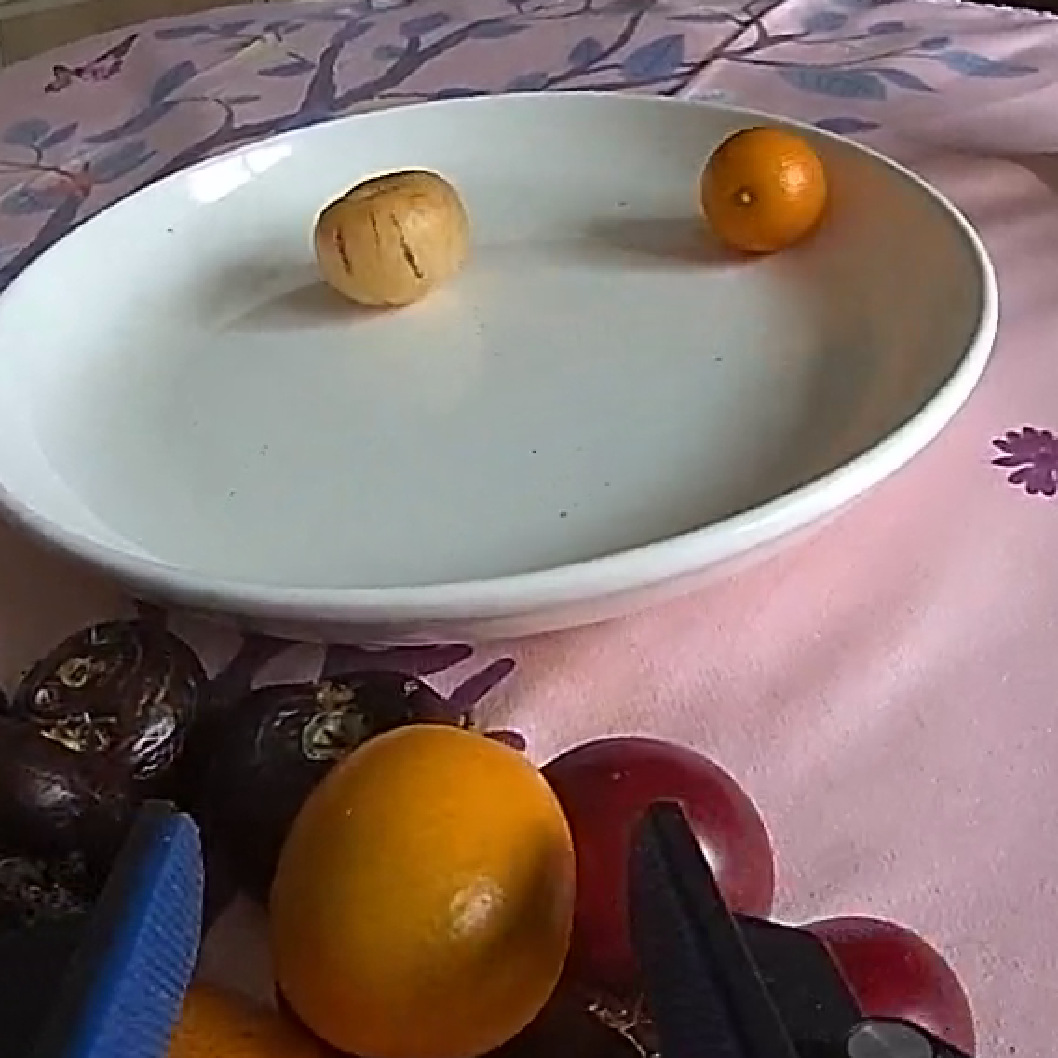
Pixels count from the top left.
Question: In standard pixel coordinates, does the top orange at pixel [425, 895] have a larger x-coordinate than the small orange at pixel [766, 190]?
Answer: no

Question: If the wrist camera were aimed at the pale yellow fruit at pixel [393, 237], which way should it pan to aim at the small orange at pixel [766, 190], right or left?
Answer: right

